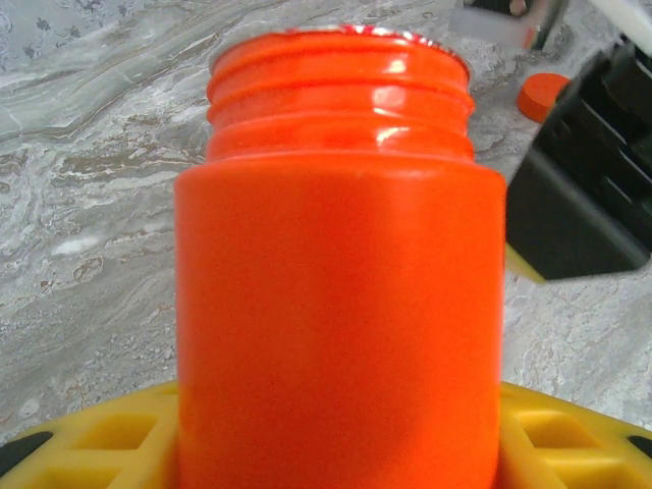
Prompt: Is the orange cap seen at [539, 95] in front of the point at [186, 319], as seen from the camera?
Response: Nope.

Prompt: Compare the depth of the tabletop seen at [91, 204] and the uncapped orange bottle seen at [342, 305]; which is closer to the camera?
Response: The uncapped orange bottle.

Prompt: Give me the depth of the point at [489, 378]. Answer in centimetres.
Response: 6.1 cm.

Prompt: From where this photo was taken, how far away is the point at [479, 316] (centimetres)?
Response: 5.8 cm.

